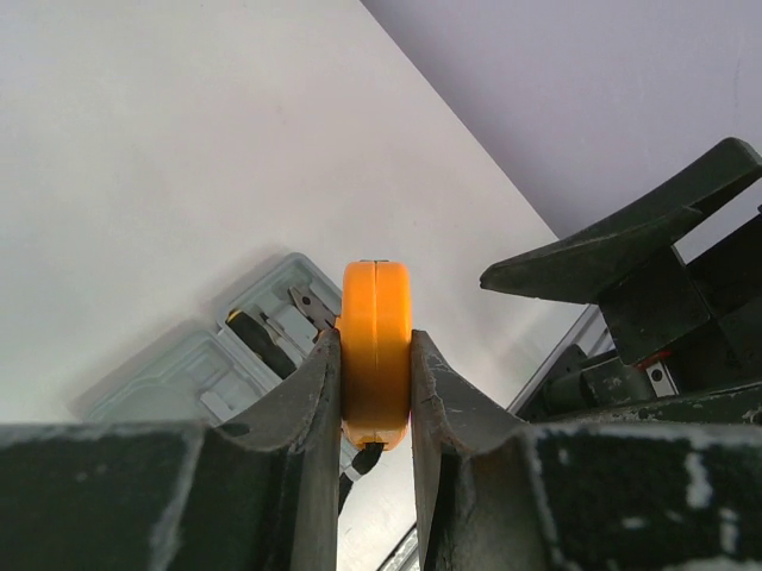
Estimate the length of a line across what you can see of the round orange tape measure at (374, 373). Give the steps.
Actual size ≈ 5.6 cm
Edge pixels: (374, 262), (374, 441)
Apparent size = 441 - 262 = 179 px
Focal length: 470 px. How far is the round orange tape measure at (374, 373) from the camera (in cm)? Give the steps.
Distance = focal length × actual size / apparent size = 470 × 5.6 / 179 = 14.7 cm
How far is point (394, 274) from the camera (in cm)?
14.5
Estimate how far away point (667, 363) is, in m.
0.225
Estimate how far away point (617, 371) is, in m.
0.475
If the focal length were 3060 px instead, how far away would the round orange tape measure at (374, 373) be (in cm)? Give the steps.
Distance = focal length × actual size / apparent size = 3060 × 5.6 / 179 = 95.7 cm
